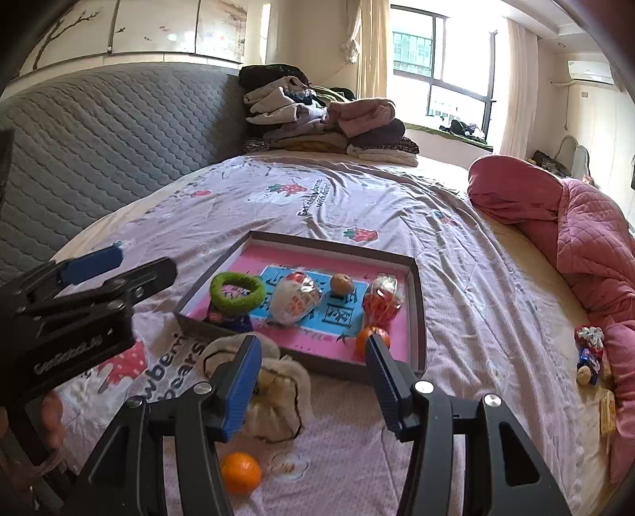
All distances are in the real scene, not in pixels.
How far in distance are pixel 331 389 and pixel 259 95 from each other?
151.4cm

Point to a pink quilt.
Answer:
(587, 246)

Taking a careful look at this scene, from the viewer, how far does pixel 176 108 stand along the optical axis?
726 mm

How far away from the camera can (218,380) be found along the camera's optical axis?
3.41 inches

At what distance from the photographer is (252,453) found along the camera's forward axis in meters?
0.174

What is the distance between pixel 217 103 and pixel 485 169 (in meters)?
1.283

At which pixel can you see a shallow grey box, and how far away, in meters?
(417, 302), 0.316 meters

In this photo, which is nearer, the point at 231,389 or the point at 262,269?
the point at 231,389

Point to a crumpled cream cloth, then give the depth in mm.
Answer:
[274,397], 197 mm

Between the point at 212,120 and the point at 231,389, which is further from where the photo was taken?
the point at 212,120

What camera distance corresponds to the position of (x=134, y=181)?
644mm

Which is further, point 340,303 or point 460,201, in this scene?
point 460,201

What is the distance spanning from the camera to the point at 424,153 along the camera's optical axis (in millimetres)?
2358

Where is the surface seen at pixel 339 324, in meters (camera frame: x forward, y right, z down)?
(0.305, 0.031, 0.060)

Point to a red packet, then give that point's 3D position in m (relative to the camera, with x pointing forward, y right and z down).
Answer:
[383, 302], at (0.278, 0.080, 0.029)

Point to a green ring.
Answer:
[238, 294]

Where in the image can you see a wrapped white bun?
[296,302]

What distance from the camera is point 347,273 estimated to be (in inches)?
15.40

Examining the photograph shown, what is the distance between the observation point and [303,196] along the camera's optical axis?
2.069 feet

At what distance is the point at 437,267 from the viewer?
0.415 metres

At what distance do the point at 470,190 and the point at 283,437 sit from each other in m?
0.949

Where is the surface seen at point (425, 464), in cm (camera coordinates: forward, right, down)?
(4.7, 3.0, 5.1)

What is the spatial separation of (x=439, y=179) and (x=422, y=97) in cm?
264.5
